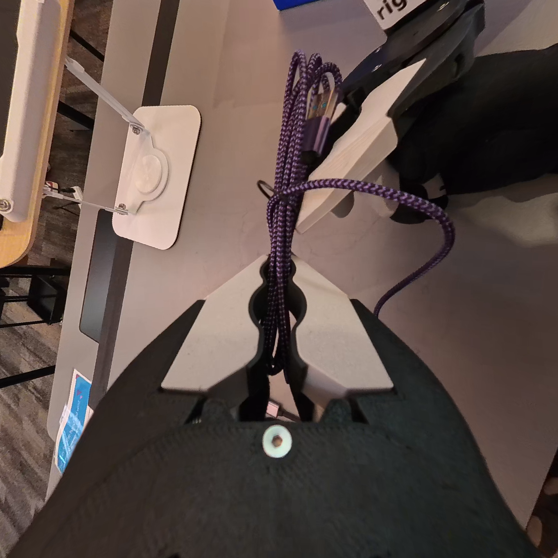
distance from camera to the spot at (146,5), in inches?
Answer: About 16.1 in.
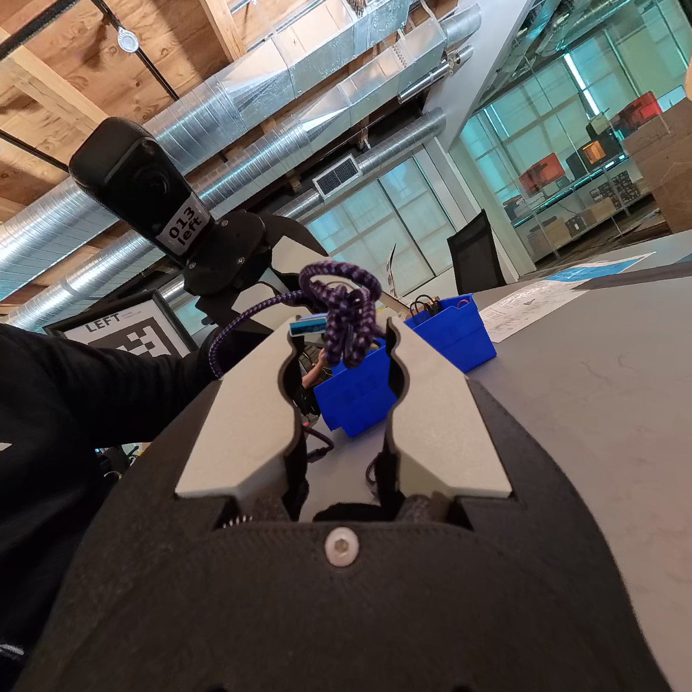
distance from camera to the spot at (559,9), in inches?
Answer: About 141.5 in.
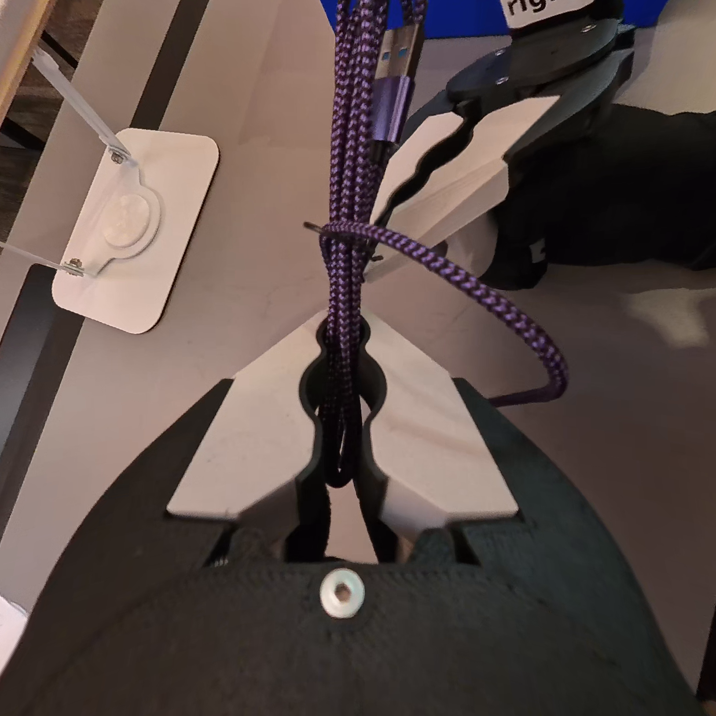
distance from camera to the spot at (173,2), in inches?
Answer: About 16.6 in.
